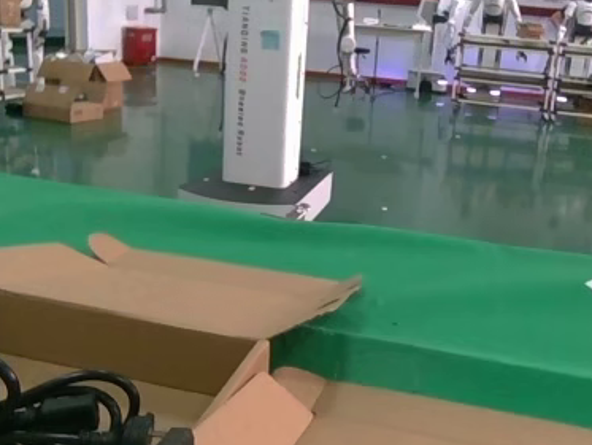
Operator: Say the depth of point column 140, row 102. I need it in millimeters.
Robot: 5592 mm or so.
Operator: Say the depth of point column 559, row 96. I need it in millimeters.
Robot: 5571 mm or so.
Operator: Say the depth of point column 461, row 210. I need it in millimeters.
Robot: 3295 mm or so.
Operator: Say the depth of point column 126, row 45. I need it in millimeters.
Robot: 6906 mm or so.
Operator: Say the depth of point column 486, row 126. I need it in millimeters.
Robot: 5183 mm or so.
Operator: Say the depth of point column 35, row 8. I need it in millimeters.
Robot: 5332 mm or so.
